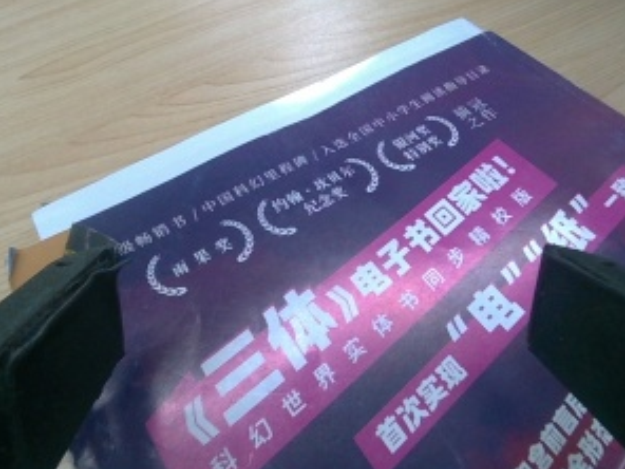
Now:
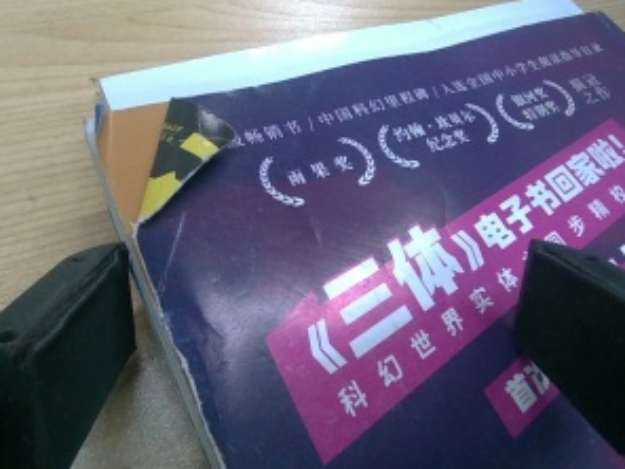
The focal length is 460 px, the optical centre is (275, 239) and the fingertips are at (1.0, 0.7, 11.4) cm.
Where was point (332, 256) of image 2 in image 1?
[210, 335]
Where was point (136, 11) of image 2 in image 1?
[77, 134]
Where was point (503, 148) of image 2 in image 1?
[382, 195]
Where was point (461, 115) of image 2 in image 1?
[340, 172]
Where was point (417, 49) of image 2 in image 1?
[298, 118]
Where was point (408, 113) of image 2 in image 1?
[287, 182]
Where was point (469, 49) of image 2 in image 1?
[350, 105]
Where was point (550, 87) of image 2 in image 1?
[432, 122]
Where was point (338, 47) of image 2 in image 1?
[226, 133]
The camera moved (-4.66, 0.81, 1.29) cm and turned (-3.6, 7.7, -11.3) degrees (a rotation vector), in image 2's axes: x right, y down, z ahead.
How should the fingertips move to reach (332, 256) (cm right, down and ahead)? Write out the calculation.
In image 1: (210, 335)
Lens distortion: small
Corrected for the turn = (210, 335) rotated by (3.6, -7.7, 11.3) degrees = (131, 287)
Shift in x = 131 - 332 = -201 px
Pixels from centre = 131 - 275 = -144 px
Depth = (focal length × move right - pixels from centre × move ahead) / shift = (460 × (-4.66) - (-144) × 1.29) / (-201) = (-2143.6 - (-185.76)) / (-201) = -1957.84 / (-201) = 9.7 cm
Right of the camera = (x - centre x) × depth / focal length = (332 - 275) × 9.7 / 460 = 1.2 cm
Down from the camera = (y - centre y) × depth / focal length = (256 - 239) × 9.7 / 460 = 0.4 cm
Offset = (right, down, depth) - fingertips = (1.2, 0.4, 9.7) - (1.0, 0.7, 11.4) = (0.2, -0.3, -1.7) cm
Between the fingers? yes
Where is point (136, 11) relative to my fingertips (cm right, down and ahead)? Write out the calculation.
In image 1: (77, 134)
Lens distortion: small
Corrected for the turn = (77, 134) rotated by (3.6, -7.7, 11.3) degrees = (25, 48)
Shift in x = 25 - 136 = -111 px
Pixels from centre = 25 - 275 = -250 px
Depth = (focal length × move right - pixels from centre × move ahead) / shift = (460 × (-4.66) - (-250) × 1.29) / (-111) = (-2143.6 - (-322.5)) / (-111) = -1821.1 / (-111) = 16.4 cm
Right of the camera = (x - centre x) × depth / focal length = (136 - 275) × 16.4 / 460 = -5.0 cm
Down from the camera = (y - centre y) × depth / focal length = (11 - 239) × 16.4 / 460 = -8.1 cm
Offset = (right, down, depth) - fingertips = (-5.0, -8.1, 16.4) - (1.0, 0.7, 11.4) = (-6.0, -8.8, 5.0) cm
Between the fingers? no
